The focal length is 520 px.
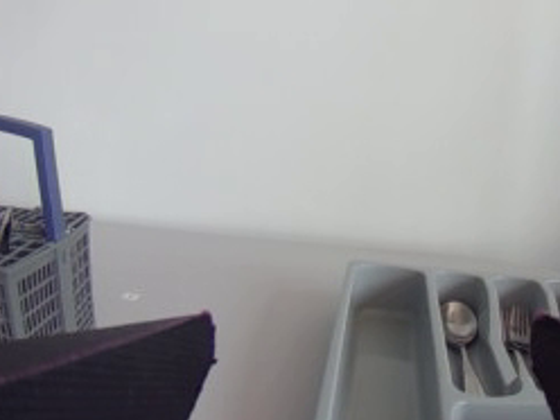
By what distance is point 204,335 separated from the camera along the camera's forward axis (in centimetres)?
9.5

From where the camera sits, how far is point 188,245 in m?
0.774

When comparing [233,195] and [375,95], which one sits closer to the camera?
[375,95]

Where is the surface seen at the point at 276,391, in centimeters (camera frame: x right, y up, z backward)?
(-0.7, -15.3, -41.6)

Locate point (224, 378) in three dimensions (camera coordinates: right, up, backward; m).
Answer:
(-0.052, -0.145, -0.430)

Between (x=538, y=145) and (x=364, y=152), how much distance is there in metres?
0.283

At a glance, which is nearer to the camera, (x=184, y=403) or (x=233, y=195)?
(x=184, y=403)

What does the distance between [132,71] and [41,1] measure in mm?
236

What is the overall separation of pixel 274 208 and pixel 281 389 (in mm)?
438

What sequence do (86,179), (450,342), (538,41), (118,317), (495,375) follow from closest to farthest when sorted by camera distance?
(495,375)
(450,342)
(118,317)
(538,41)
(86,179)

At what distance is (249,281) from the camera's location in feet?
2.125

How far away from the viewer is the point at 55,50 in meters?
0.818

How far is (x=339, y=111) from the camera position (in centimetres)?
77.7

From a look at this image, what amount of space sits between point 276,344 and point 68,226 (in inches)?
8.85

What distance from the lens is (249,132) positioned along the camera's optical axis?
804 millimetres

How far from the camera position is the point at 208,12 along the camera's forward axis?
76.7 cm

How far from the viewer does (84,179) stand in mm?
863

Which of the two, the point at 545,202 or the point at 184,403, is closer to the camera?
the point at 184,403

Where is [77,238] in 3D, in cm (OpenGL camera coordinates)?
(-18.0, -2.5, -43.2)

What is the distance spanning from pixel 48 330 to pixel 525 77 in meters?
0.730

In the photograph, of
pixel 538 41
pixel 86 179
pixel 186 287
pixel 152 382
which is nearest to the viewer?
pixel 152 382

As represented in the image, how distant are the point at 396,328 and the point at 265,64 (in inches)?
17.95

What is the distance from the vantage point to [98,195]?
0.866 meters
